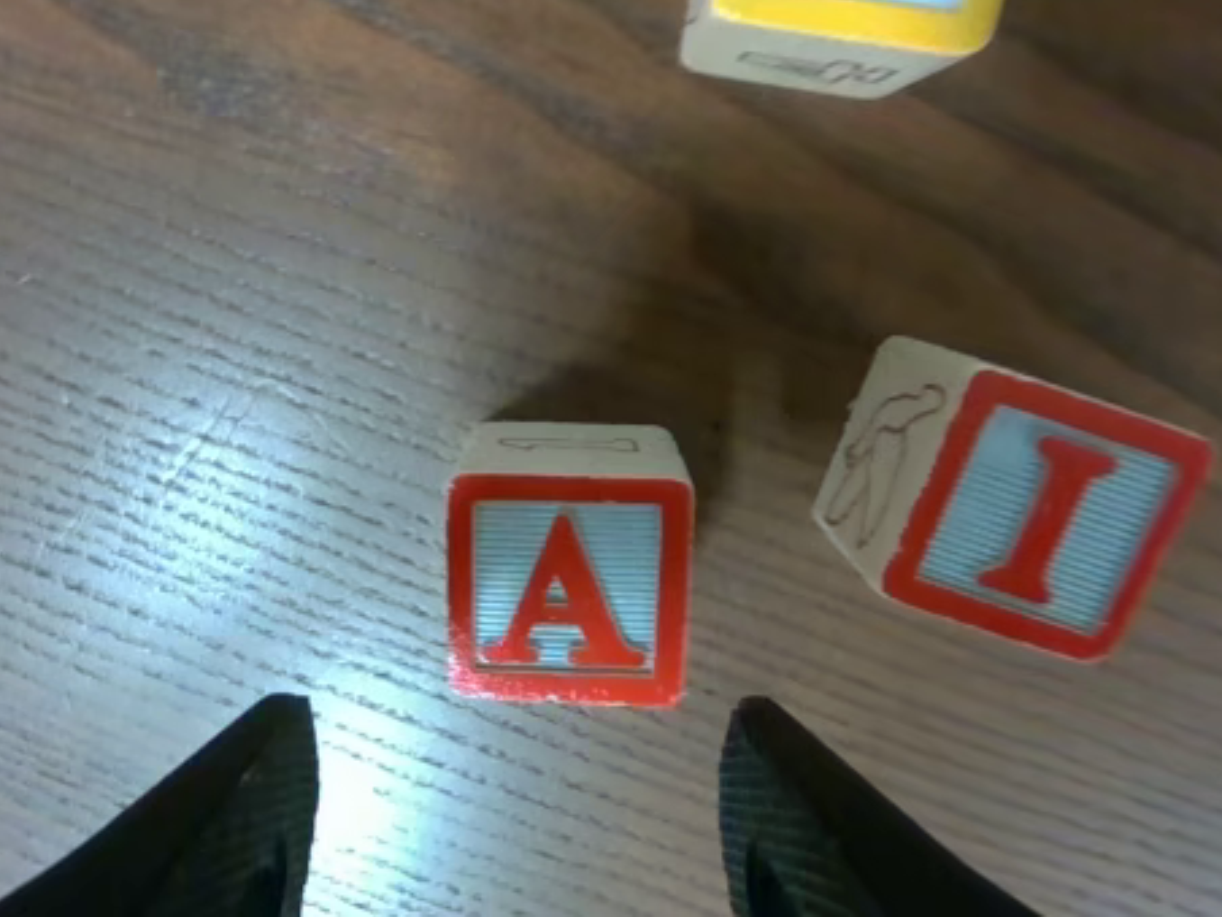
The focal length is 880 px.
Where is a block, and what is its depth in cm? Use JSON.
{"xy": [1004, 499], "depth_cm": 10.1}
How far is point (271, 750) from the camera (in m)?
0.08
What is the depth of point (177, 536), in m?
0.14
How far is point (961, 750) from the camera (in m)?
0.14
